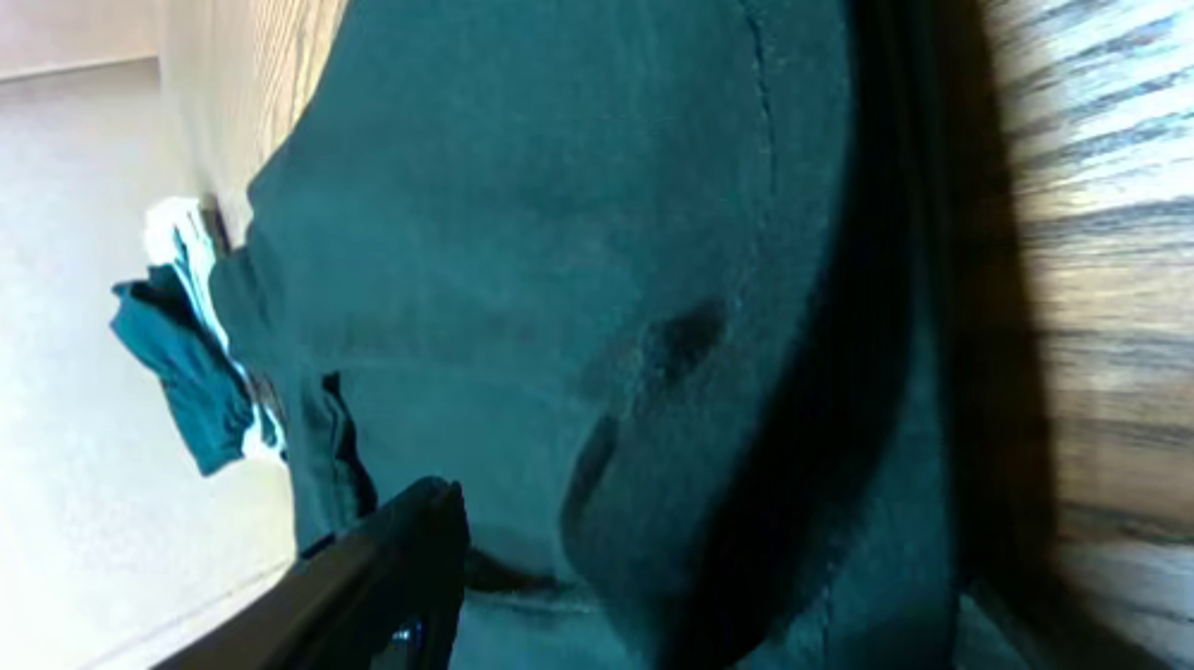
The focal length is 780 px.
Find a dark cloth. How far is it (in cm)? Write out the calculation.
Location: (156, 326)
Edges: (133, 283), (237, 458)
Apparent size = √((237 - 133)² + (458 - 283)²) = 204 px
Actual size ≈ 20.5 cm
Distance = focal length · actual size / apparent size = 780 · 20.5 / 204 = 78.4 cm
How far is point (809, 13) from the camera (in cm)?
8.0
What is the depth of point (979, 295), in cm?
7.8
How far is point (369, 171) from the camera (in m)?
0.22
